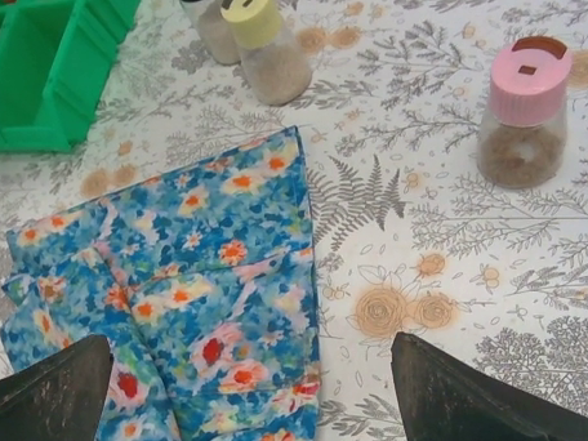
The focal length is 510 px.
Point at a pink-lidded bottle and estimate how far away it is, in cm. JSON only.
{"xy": [521, 139], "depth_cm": 35.5}
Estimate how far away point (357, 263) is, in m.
0.433
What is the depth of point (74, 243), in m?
0.555
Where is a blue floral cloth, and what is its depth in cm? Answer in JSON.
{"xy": [186, 266], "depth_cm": 48.4}
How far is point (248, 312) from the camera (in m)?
0.432
